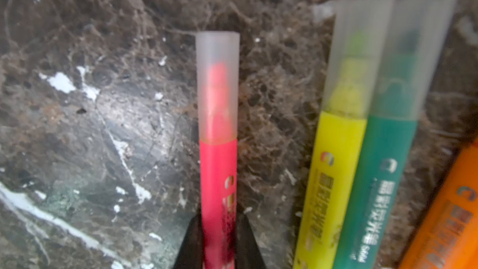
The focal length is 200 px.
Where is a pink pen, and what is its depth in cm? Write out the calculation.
Location: (222, 224)
Endpoints: (200, 161), (236, 161)
Span in pixels = 236 - 200 = 36 px
Actual span ≈ 1.4 cm
Depth = focal length × actual span / span in pixels = 200 × 1.4 / 36 = 7.8 cm
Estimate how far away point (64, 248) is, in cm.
10.7
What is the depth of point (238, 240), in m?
0.077
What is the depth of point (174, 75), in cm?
7.9
